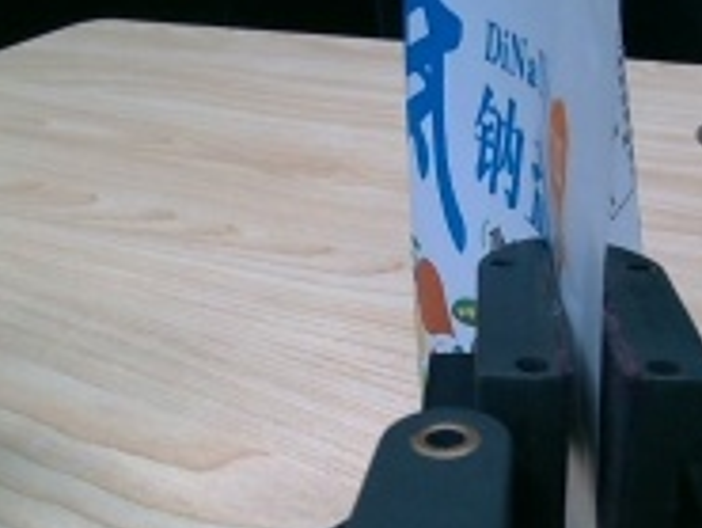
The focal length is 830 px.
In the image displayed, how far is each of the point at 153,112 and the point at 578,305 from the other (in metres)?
0.43

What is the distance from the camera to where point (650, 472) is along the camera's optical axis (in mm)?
73

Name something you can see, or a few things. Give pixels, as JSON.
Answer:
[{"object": "white-and-blue bag", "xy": [514, 115]}]

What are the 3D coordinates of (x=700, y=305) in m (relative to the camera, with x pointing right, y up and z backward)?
(0.111, -0.013, -0.249)

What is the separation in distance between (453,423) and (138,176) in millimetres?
362

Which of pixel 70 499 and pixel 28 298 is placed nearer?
pixel 70 499

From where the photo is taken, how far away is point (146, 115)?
487 mm

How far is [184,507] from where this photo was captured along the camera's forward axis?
8.65 inches

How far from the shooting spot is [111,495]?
229 mm

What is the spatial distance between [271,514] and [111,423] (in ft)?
0.22

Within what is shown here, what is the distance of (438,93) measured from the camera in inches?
4.69

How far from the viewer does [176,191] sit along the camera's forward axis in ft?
1.29

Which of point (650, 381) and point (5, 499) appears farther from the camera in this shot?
point (5, 499)

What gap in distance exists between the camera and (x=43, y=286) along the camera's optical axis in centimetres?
33.7

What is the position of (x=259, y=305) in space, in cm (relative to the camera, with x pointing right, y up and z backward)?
(-3.0, -1.5, -29.6)

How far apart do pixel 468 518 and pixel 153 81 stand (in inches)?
20.22

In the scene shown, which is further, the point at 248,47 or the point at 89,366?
the point at 248,47

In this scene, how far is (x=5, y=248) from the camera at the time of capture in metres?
0.37
